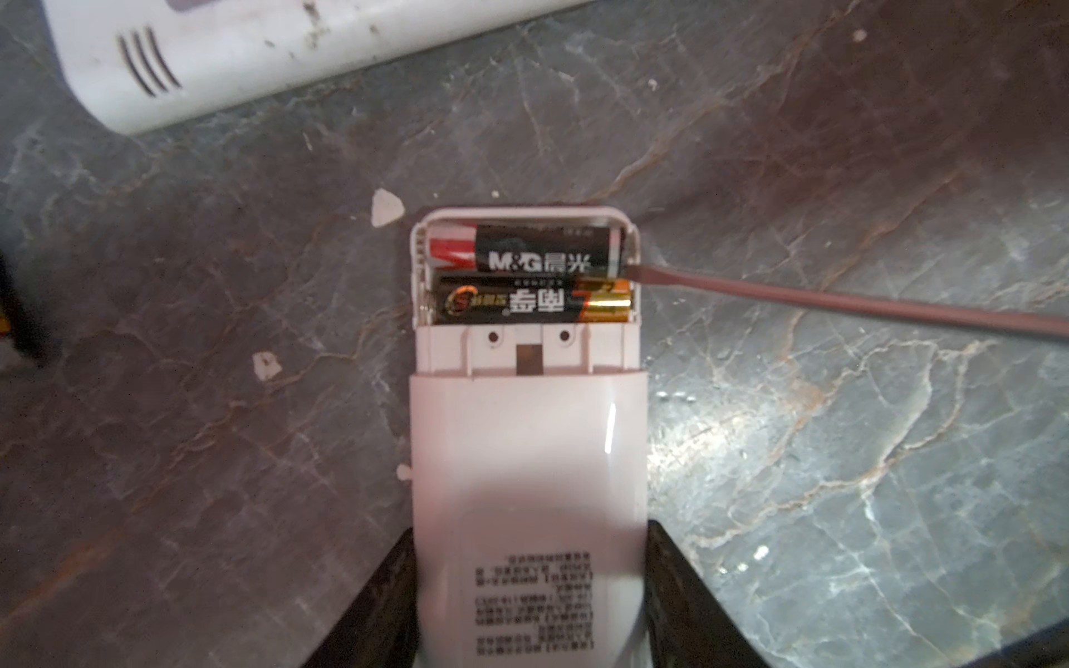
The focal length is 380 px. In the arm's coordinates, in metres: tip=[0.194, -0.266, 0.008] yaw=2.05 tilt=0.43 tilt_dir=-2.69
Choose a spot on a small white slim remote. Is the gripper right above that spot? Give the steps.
Small white slim remote: at (529, 451)
Where the gripper would land: (527, 549)
Offset right in the picture ≈ 0.001 m
Offset up in the picture ≈ 0.028 m
Picture right, in the arm's axes = (cos(yaw), sin(yaw)) = (cos(2.05), sin(2.05)) = (-0.461, 0.887)
Picture up, in the arm's axes = (-sin(yaw), cos(yaw)) = (-0.887, -0.461)
Move = offset right · picture right + offset up · picture up = 0.001 · (-0.461, 0.887) + 0.028 · (-0.887, -0.461) = (-0.025, -0.012) m
Goal = tip + move = (0.194, -0.266) + (-0.025, -0.012) = (0.169, -0.278) m
Length of the move = √((-0.025)² + (-0.012)²) = 0.028 m
Lined up (within 0.02 m)? 0.028 ≥ 0.02, so no
